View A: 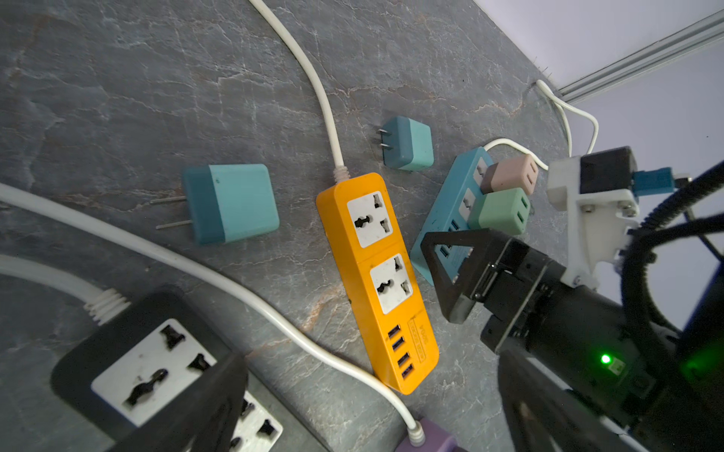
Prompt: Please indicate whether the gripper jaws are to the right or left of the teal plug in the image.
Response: Right.

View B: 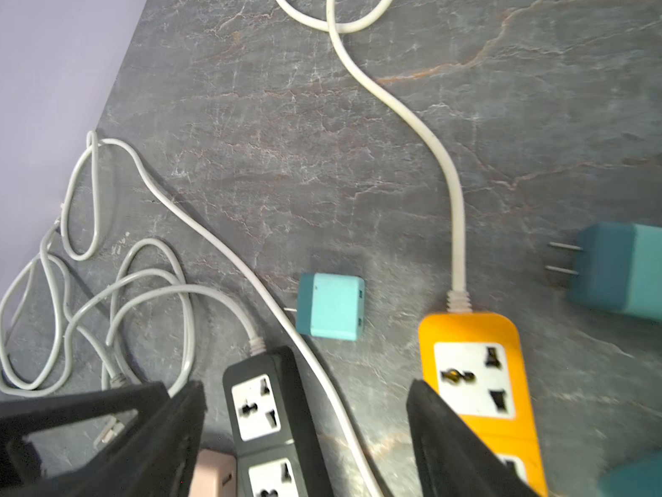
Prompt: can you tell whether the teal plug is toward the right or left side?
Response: Right.

